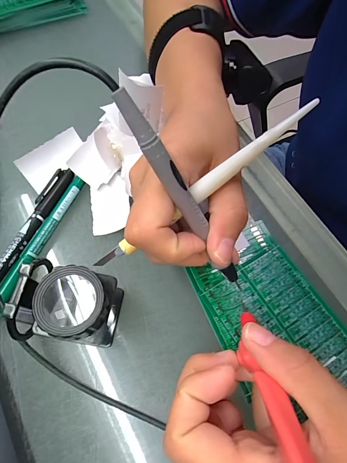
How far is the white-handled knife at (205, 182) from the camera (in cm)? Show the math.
Edges: (103, 265), (319, 99)
Real span across the view ≈ 14.9 cm
Span in pixels = √((319 - 103)² + (265 - 99)²) = 272 px
Focal length ≈ 290 px
Distance = focal length · real span / span in pixels = 290 · 14.9 / 272 = 15.9 cm
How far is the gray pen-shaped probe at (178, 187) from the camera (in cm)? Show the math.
Edges: (118, 90), (231, 282)
Real span across the view ≈ 11.3 cm
Span in pixels = √((231 - 118)² + (282 - 90)²) = 223 px
Distance = focal length · real span / span in pixels = 290 · 11.3 / 223 = 14.7 cm
